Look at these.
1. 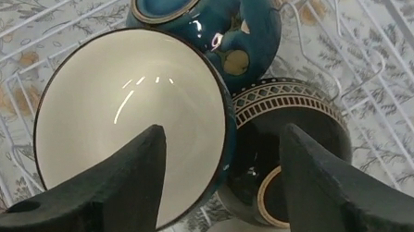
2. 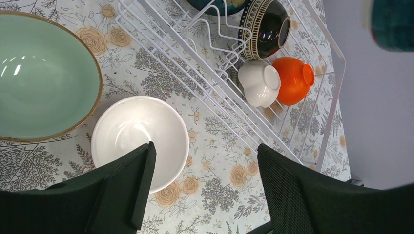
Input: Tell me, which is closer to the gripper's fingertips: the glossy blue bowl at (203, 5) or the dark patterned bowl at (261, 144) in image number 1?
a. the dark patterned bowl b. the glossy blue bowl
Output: a
